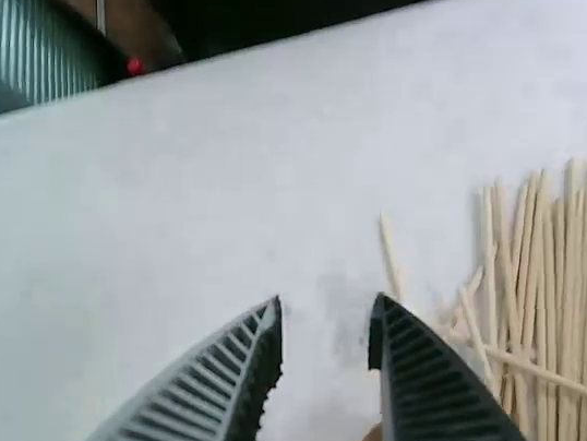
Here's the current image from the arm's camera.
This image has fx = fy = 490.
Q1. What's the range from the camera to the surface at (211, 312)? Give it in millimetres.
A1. about 352 millimetres

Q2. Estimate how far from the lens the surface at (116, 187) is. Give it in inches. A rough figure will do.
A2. about 16 inches

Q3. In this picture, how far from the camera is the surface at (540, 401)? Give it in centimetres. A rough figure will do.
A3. about 29 centimetres

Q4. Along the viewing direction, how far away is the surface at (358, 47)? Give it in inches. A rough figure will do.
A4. about 16 inches

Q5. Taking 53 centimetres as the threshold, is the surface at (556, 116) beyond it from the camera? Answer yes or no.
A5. no

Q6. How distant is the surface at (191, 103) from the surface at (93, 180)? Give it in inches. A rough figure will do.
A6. about 4 inches

